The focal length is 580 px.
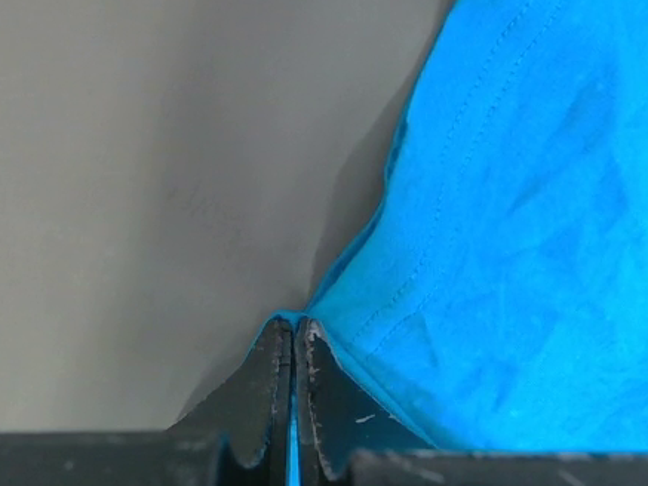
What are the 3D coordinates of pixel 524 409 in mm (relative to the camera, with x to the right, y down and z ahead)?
(55, 46, 161)

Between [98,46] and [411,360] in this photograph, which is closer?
[98,46]

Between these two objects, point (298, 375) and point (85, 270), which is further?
point (85, 270)

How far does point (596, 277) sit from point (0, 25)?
0.16 m

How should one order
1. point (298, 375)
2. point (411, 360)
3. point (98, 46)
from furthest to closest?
point (411, 360) > point (98, 46) > point (298, 375)

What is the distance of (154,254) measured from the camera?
14.3 cm

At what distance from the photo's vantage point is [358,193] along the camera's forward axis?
0.483 feet

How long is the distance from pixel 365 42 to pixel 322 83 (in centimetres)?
1.4

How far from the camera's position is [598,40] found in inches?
5.77

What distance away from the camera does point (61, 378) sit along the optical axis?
0.15 m

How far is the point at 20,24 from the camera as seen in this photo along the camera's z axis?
0.13 metres

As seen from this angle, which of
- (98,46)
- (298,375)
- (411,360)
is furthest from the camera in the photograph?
(411,360)

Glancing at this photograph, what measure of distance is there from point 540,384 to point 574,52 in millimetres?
87

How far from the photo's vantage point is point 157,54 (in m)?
0.13

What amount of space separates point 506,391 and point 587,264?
4.0 centimetres

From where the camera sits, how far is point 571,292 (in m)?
0.16

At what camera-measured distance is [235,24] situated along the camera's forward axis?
0.444 feet

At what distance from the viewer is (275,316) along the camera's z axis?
14.9 cm

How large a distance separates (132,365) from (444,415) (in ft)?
0.28

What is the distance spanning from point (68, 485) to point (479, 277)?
13.4 cm

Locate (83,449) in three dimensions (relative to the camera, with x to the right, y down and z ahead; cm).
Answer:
(-1.4, 1.2, 3.3)

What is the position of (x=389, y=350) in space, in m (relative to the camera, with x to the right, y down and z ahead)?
(0.017, 0.029, 0.154)

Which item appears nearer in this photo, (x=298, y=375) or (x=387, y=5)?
(x=298, y=375)
